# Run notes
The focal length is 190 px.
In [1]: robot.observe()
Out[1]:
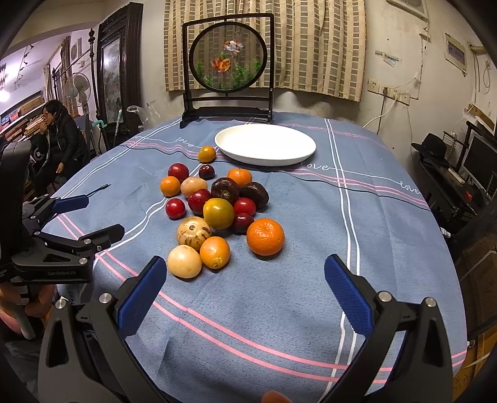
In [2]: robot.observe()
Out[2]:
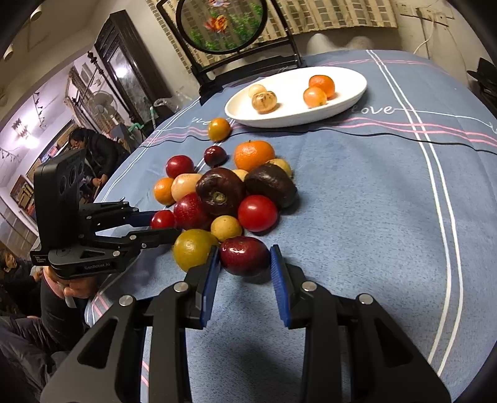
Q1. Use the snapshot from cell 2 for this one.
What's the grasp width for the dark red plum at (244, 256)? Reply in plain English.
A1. Best guess: 3.0 cm.

